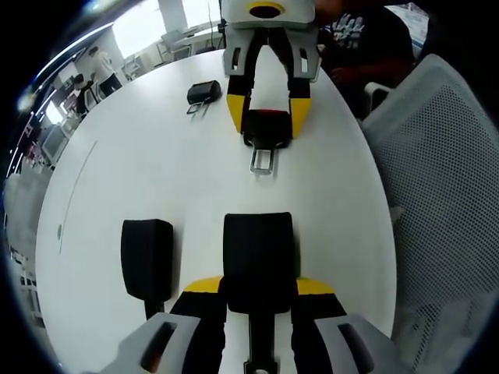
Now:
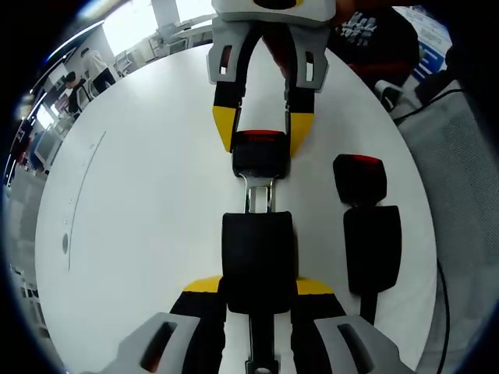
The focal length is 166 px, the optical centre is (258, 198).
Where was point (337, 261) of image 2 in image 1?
hidden
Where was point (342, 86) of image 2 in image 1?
hidden
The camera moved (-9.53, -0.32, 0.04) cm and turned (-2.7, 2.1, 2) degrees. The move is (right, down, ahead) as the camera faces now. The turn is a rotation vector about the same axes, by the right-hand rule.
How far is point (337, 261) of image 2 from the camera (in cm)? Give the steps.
Same point in image 1: hidden, so can't triangulate
Depth by eye ≈ 12.6 cm
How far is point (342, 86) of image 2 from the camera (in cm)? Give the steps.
Same point in image 1: hidden, so can't triangulate
Depth by eye ≈ 22.2 cm
